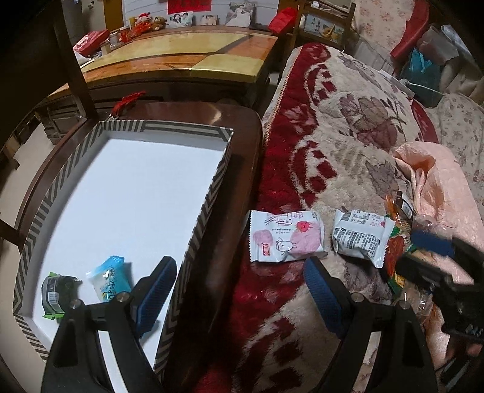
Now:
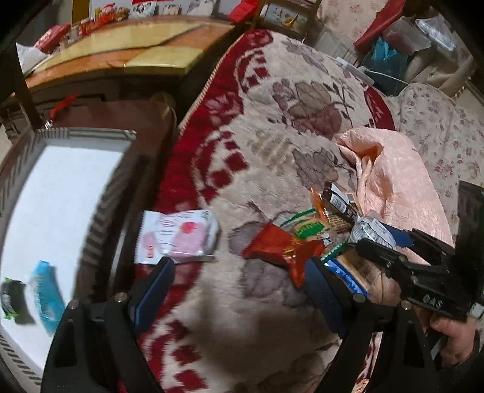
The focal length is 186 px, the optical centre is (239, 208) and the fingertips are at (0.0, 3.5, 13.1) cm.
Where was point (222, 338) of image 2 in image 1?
[322, 332]
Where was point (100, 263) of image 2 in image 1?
[195, 260]
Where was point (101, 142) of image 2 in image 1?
[185, 138]
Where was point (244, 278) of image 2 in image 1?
[348, 273]
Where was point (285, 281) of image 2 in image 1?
[375, 275]
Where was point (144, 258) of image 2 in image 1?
[259, 256]
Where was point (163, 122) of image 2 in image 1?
[253, 126]
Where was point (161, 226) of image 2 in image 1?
[276, 225]
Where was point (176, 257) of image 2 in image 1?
[297, 254]
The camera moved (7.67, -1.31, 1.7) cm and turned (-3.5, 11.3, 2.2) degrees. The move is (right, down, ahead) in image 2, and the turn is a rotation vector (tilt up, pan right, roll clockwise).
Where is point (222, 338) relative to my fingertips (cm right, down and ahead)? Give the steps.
In image 1: (322, 332)
Lens distortion: too large to triangulate
Depth ≈ 15.0 cm
Right of the camera ≈ -1.6 cm
Down from the camera ≈ 12.8 cm
From the fingertips = (right, down, depth) - fingertips = (-1.6, 12.8, 15.0) - (0.0, 3.5, 13.1) = (-1.6, 9.3, 1.9) cm
Would the fingertips close on that exact spot? no
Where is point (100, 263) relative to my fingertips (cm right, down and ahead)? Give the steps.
In image 1: (195, 260)
Lens distortion: too large to triangulate
Depth ≈ 13.7 cm
Right of the camera ≈ -13.4 cm
Down from the camera ≈ 5.3 cm
From the fingertips = (right, down, depth) - fingertips = (-13.4, 5.3, 13.7) - (0.0, 3.5, 13.1) = (-13.4, 1.8, 0.6) cm
Would the fingertips close on that exact spot? no
